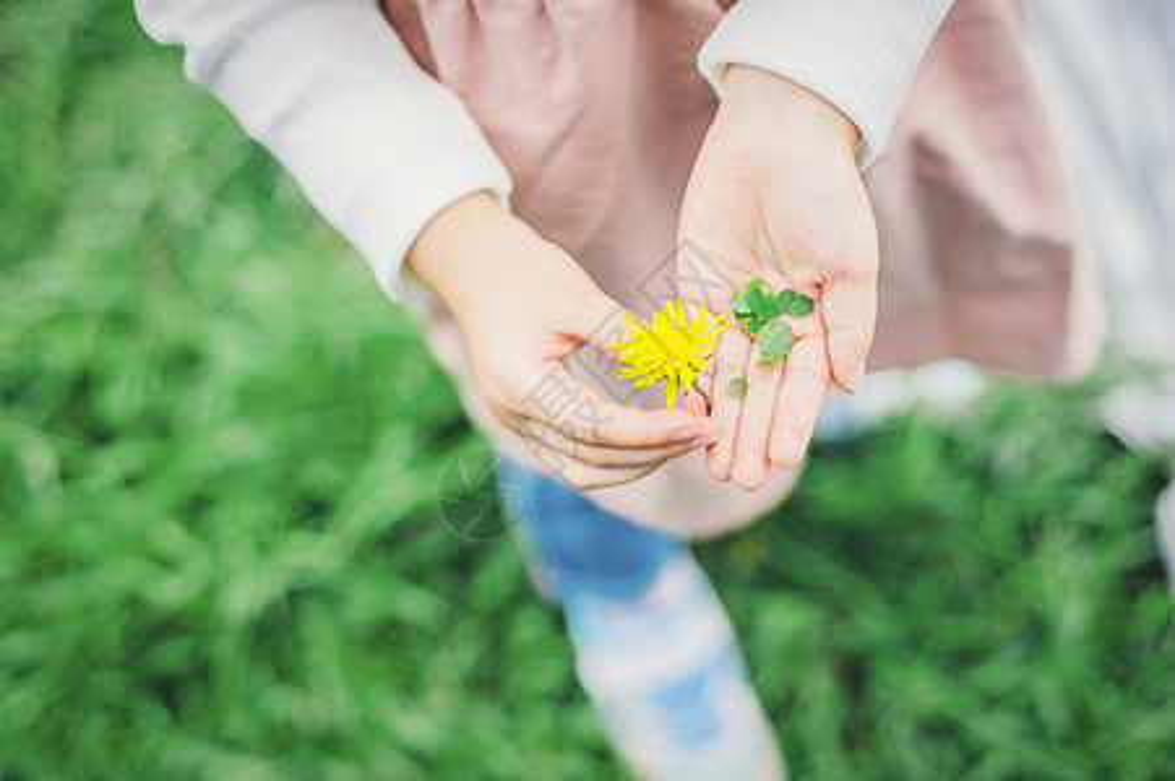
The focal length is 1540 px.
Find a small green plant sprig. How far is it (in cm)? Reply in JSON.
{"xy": [767, 324], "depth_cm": 47.7}
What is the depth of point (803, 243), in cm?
48.1
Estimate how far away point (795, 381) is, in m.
0.469
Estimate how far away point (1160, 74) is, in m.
0.582
